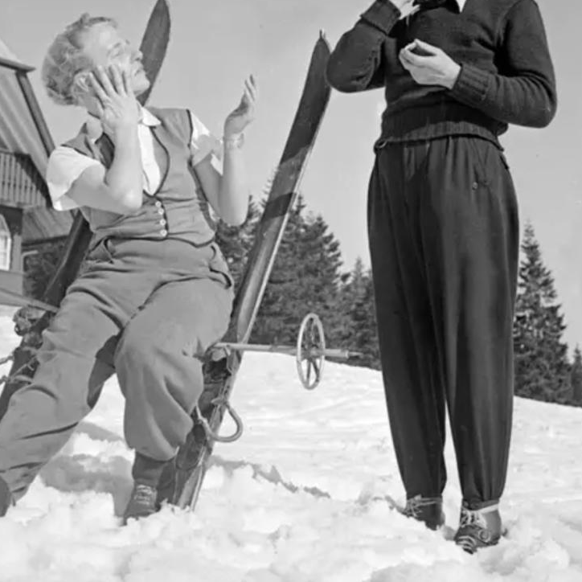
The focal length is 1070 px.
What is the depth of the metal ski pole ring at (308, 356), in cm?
268.8
